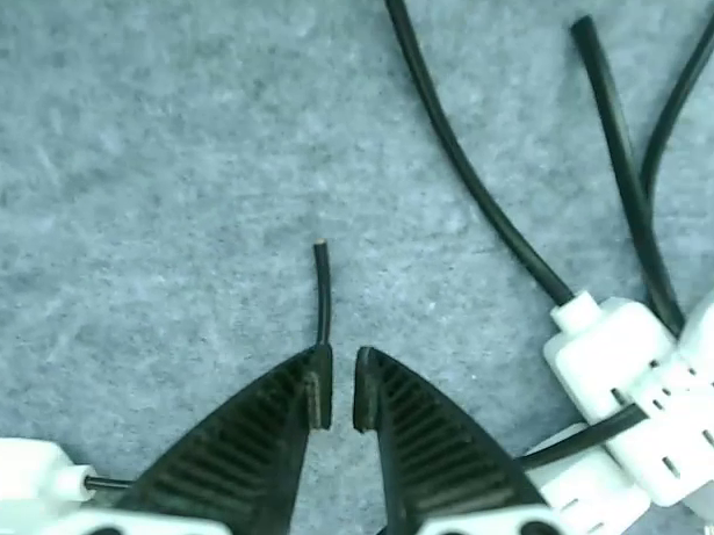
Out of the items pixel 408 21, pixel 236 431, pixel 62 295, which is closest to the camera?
pixel 236 431

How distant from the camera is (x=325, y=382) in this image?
0.375 feet

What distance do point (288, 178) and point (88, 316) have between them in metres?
0.075

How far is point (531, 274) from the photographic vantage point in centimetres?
14.9

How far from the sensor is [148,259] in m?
0.154

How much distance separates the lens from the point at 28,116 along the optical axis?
14.3 cm

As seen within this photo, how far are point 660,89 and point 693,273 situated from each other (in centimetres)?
5.2

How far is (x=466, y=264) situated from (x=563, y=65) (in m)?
0.058

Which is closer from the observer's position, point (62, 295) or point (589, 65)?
point (589, 65)

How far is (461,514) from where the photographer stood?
0.256 ft

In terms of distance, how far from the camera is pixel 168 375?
165 millimetres

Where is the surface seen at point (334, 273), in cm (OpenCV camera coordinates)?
(-0.6, 0.2, 15.2)

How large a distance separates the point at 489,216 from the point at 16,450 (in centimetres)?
15.9

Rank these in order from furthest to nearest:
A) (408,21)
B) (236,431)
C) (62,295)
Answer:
(62,295) → (408,21) → (236,431)

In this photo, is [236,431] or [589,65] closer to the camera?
[236,431]

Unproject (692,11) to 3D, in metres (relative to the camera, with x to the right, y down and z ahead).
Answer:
(0.083, -0.064, 0.127)

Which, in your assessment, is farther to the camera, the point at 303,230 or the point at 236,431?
the point at 303,230

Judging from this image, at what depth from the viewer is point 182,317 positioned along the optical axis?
159 mm

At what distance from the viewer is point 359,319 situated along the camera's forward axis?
157 mm

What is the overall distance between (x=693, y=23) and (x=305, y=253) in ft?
0.382

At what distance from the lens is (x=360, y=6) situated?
0.429ft

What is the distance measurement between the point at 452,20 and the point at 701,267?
0.098 meters

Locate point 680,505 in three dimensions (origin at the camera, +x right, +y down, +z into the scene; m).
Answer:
(0.108, 0.079, 0.172)
